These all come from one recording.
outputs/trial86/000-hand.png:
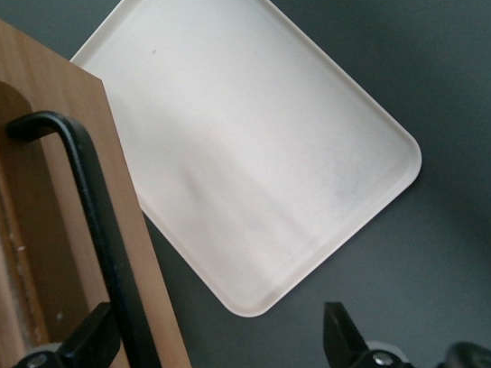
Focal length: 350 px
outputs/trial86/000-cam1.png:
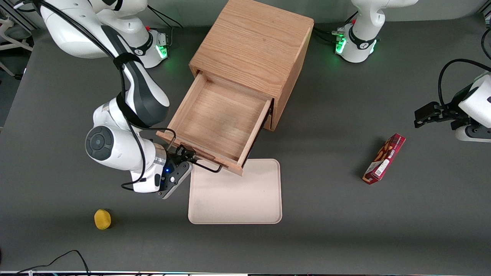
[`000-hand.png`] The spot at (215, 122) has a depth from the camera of 40.4 cm.
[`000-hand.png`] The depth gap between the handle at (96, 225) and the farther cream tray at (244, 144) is 26.0 cm.
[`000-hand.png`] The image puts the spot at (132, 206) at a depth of 24.0 cm.
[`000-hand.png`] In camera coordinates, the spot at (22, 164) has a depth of 15.5 cm.
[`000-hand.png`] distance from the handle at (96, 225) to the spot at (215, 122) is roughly 28.2 cm
